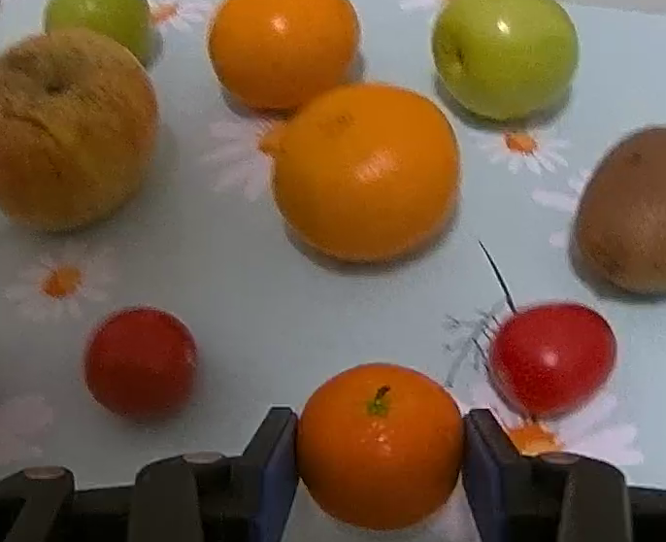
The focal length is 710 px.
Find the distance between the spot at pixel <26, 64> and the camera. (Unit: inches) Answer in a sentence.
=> The spot at pixel <26, 64> sits about 8.9 inches away.
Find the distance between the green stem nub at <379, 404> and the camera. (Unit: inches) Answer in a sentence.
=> The green stem nub at <379, 404> sits about 5.1 inches away.
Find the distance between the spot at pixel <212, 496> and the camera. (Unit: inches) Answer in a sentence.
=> The spot at pixel <212, 496> sits about 3.9 inches away.
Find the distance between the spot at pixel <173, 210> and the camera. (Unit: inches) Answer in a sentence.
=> The spot at pixel <173, 210> sits about 10.2 inches away.
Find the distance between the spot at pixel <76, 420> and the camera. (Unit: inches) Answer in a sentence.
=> The spot at pixel <76, 420> sits about 8.1 inches away.
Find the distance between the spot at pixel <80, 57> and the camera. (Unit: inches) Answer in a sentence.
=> The spot at pixel <80, 57> sits about 9.1 inches away.
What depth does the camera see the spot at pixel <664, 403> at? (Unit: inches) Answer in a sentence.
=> Its depth is about 7.4 inches.
